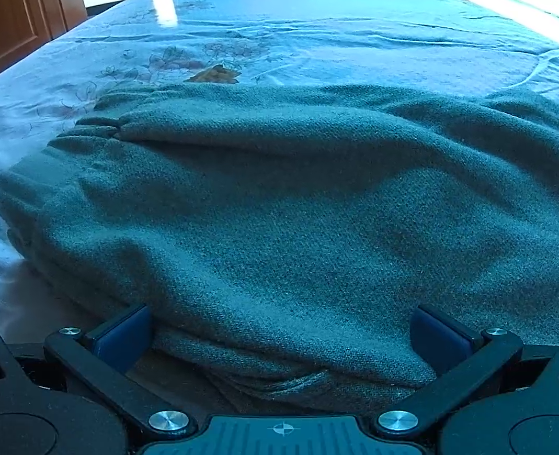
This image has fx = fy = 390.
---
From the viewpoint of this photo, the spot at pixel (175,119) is 0.20 meters away.
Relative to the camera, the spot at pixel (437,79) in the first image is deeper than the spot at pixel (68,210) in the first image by 0.14 meters.
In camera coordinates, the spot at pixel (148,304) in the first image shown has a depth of 0.13 meters.
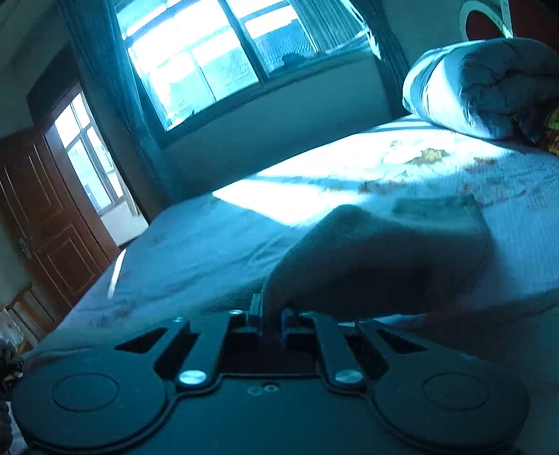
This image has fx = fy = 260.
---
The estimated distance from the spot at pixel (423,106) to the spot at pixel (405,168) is 0.39 meters.
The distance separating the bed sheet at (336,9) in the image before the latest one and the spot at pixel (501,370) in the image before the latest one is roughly 0.53 meters.
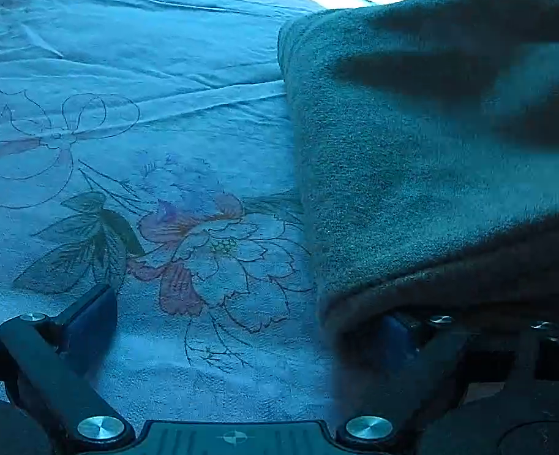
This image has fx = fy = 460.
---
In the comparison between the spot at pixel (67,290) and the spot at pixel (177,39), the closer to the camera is the spot at pixel (67,290).
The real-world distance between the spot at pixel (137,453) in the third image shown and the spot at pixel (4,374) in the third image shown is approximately 0.05 meters.
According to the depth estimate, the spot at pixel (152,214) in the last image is 0.19 meters from the camera.
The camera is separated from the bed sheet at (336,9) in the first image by 0.48 meters.
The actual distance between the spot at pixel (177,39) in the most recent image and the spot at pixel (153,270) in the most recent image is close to 0.26 meters.
